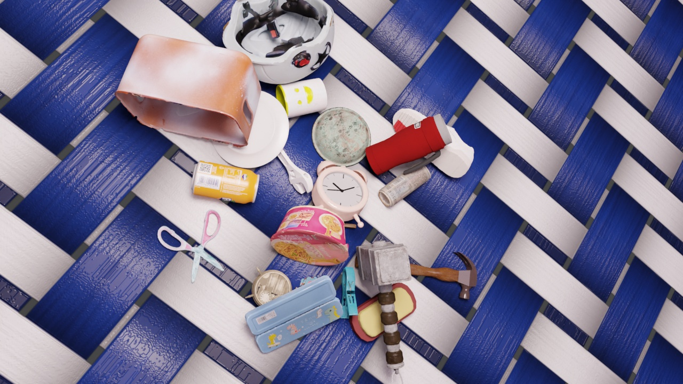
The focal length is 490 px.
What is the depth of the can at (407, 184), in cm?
124.6
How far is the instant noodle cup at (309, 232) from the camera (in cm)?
111.2
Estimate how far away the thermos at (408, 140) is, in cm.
120.2
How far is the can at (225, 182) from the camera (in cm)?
111.6
